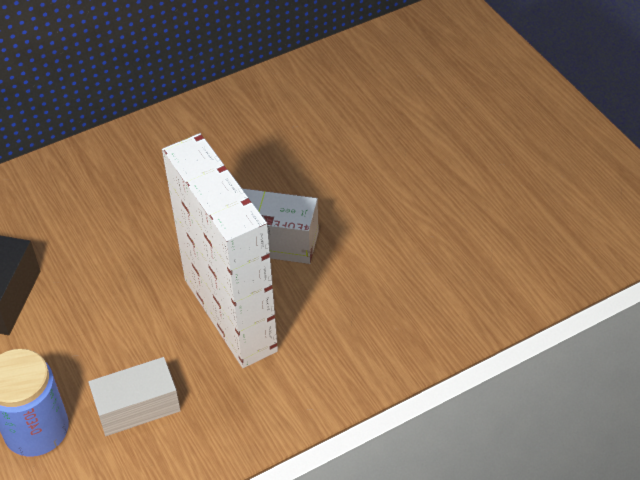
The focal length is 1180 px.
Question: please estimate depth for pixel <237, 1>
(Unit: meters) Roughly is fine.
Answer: approx. 2.1 m

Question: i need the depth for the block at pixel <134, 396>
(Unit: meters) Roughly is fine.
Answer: approx. 1.6 m

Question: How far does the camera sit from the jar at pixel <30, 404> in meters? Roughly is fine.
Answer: approx. 1.5 m

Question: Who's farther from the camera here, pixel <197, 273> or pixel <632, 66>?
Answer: pixel <632, 66>

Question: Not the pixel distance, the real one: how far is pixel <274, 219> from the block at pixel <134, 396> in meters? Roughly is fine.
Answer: approx. 0.3 m

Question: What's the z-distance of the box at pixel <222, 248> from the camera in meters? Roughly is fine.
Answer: approx. 1.5 m

